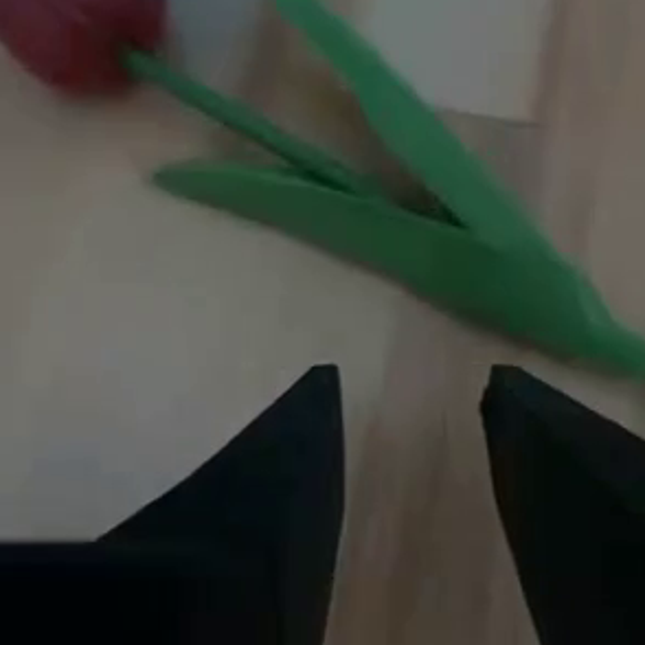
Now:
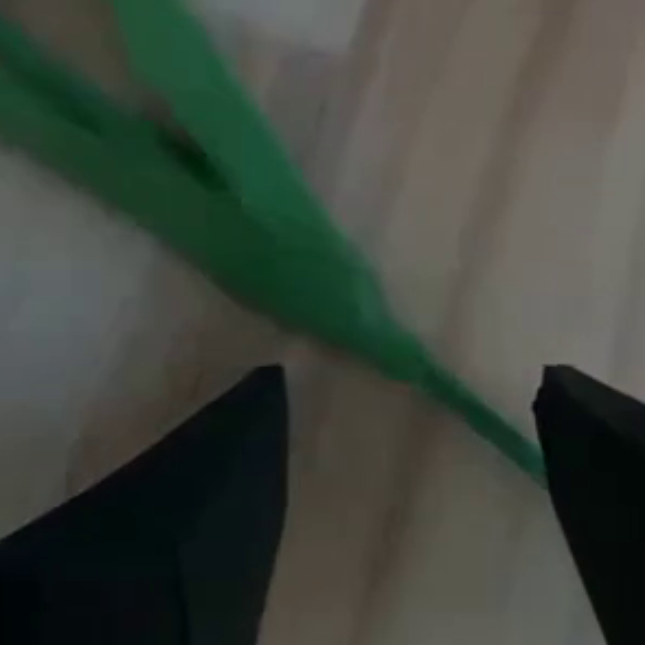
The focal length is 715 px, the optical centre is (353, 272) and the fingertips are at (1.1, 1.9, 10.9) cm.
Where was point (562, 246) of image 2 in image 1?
out of view
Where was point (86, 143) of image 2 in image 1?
[344, 203]
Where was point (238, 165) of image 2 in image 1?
[462, 203]
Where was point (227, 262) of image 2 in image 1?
[464, 292]
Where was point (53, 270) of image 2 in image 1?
[322, 319]
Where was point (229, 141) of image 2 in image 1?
[452, 193]
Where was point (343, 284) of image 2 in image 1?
[565, 293]
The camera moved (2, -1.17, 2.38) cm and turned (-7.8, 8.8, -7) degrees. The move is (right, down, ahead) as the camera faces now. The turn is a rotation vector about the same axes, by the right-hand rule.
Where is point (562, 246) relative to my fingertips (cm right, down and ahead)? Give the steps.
Match in image 1: out of view, so can't triangulate
Depth ≈ 12.7 cm
Right of the camera = (x - centre x) × depth / focal length = (562 - 353) × 12.7 / 715 = 3.7 cm
Down from the camera = (y - centre y) × depth / focal length = (246 - 272) × 12.7 / 715 = -0.5 cm
Offset = (right, down, depth) - fingertips = (3.7, -0.5, 12.7) - (1.1, 1.9, 10.9) = (2.6, -2.4, 1.8) cm
Is that point where the fingertips would close? no
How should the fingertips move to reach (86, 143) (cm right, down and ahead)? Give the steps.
Match in image 1: (344, 203)
Lens distortion: small
Without the rotation = (344, 203) rotated by (7.8, -8.8, 7) degrees = (247, 94)
Shift in x = 247 - 86 = 161 px
Pixels from centre = 247 - 353 = -106 px
Depth = (focal length × move right - pixels from centre × move ahead) / shift = (715 × 2 - (-106) × 2.38) / 161 = (1430 - (-252.28)) / 161 = 1682.28 / 161 = 10.4 cm
Right of the camera = (x - centre x) × depth / focal length = (86 - 353) × 10.4 / 715 = -3.9 cm
Down from the camera = (y - centre y) × depth / focal length = (143 - 272) × 10.4 / 715 = -1.9 cm
Offset = (right, down, depth) - fingertips = (-3.9, -1.9, 10.4) - (1.1, 1.9, 10.9) = (-5.0, -3.8, -0.5) cm
Is that point where the fingertips would close? no
